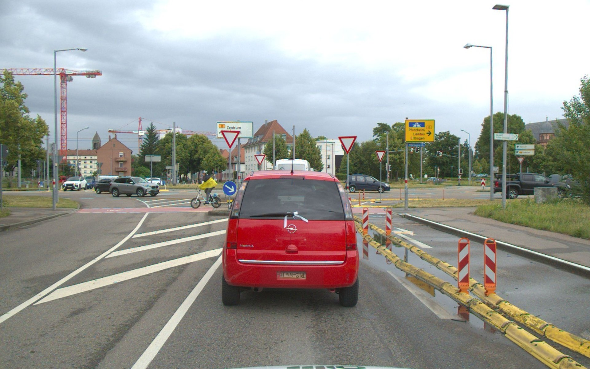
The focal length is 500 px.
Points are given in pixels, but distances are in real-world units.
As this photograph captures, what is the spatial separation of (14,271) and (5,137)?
31.1 m

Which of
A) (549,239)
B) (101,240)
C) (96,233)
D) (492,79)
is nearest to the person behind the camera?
(549,239)

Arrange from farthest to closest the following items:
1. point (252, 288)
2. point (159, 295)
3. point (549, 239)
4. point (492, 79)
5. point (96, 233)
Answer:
point (492, 79) → point (96, 233) → point (549, 239) → point (159, 295) → point (252, 288)

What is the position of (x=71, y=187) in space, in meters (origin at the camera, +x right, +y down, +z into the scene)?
(-27.73, 0.66, 60.29)

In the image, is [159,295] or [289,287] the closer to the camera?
[289,287]

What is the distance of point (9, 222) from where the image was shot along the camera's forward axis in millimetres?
18354

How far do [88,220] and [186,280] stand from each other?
14138 millimetres

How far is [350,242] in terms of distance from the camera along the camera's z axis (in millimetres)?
5659

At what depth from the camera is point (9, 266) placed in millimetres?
9283

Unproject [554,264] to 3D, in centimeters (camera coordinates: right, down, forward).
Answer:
(479, 149, 935)

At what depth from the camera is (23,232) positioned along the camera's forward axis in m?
15.7

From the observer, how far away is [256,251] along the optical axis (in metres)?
5.58

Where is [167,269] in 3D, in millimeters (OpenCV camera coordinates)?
(-2258, 1427, 8429)

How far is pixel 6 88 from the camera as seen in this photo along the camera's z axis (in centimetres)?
3498

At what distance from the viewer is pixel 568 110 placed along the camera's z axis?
82.2ft

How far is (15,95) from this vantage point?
34619 millimetres

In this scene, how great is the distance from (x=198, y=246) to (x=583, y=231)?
9488 mm

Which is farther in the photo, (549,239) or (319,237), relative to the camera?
(549,239)

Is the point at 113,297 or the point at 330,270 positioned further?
the point at 113,297

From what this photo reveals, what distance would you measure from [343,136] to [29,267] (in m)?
14.2

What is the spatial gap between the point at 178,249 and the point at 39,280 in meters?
3.33

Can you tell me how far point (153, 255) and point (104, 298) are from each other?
11.7ft

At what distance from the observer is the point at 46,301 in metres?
6.33
